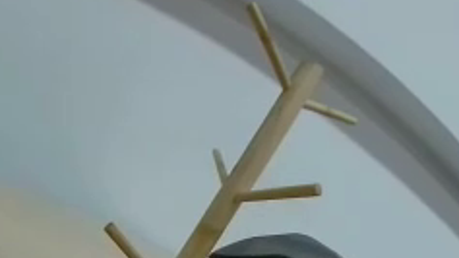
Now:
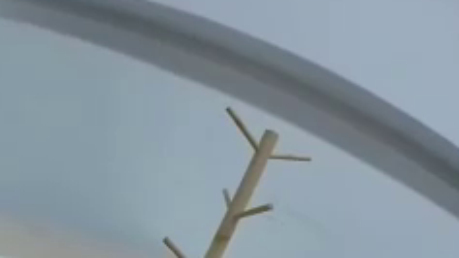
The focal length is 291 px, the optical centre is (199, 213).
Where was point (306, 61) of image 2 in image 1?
[321, 19]
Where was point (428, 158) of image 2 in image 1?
[430, 157]
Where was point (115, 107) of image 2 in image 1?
[80, 42]
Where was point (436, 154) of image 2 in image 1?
[440, 154]
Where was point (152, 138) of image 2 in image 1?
[119, 85]
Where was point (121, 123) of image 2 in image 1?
[84, 62]
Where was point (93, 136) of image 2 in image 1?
[49, 75]
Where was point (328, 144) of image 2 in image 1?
[327, 122]
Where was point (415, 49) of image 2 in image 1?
[440, 34]
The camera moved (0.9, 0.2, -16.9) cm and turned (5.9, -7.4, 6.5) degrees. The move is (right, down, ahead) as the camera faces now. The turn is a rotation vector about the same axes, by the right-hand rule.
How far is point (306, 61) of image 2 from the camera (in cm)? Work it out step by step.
Same point in image 1: (321, 19)
Lens distortion: too large to triangulate
Estimated depth ≈ 80.8 cm
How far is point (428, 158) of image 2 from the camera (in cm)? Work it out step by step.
Same point in image 1: (430, 157)
Lens distortion: too large to triangulate
Estimated depth ≈ 91.3 cm
